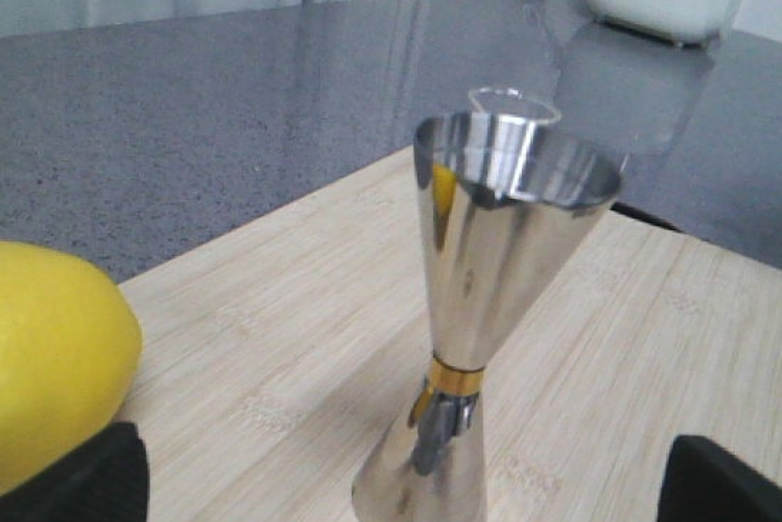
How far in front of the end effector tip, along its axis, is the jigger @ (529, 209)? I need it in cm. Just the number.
3.9
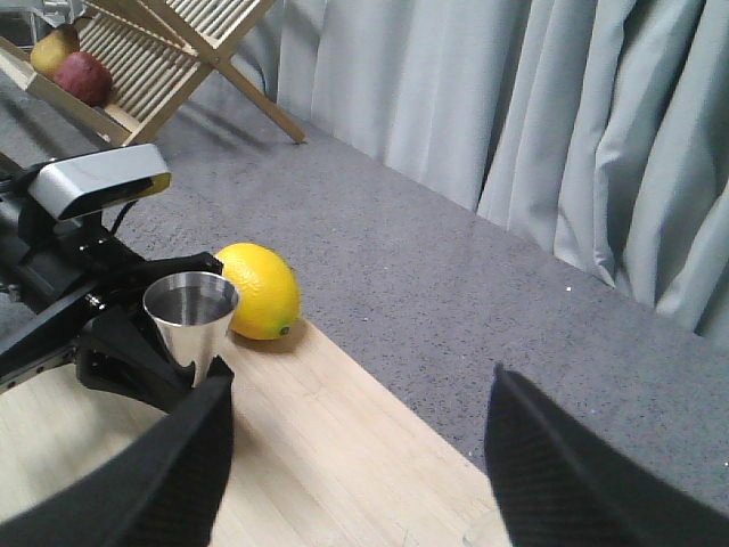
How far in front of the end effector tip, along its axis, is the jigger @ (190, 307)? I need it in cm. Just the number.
17.3
